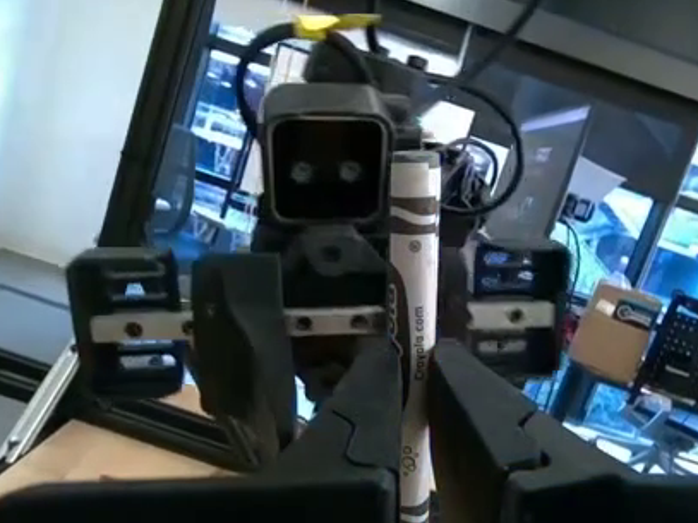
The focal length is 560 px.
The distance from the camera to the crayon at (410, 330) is 0.3 feet.
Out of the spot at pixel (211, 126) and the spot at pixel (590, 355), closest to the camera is the spot at pixel (590, 355).
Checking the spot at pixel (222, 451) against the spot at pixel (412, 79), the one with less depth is the spot at pixel (412, 79).
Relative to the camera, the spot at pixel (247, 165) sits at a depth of 11.7 feet.
